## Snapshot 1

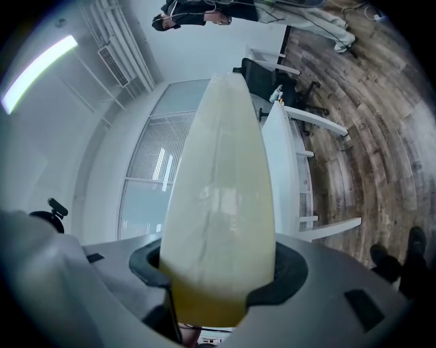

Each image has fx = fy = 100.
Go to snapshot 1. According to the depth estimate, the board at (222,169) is 6.3 centimeters from the camera.
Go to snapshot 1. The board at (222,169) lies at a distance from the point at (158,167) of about 128.0 centimeters.
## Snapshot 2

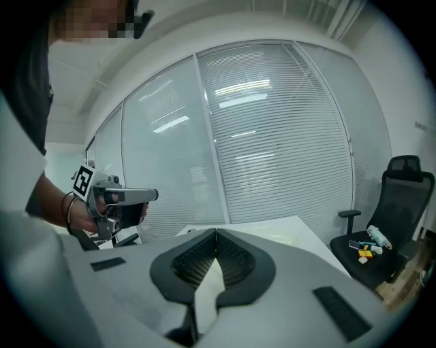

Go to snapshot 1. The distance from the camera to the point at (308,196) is 89.6 centimeters.
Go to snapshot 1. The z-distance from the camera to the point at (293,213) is 35.9 centimeters.
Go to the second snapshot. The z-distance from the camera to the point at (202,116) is 67.2 centimeters.
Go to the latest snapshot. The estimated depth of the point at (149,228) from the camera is 86.0 centimeters.
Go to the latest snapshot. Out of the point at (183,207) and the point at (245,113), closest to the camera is the point at (245,113).
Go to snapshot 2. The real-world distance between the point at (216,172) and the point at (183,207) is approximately 38.1 centimeters.
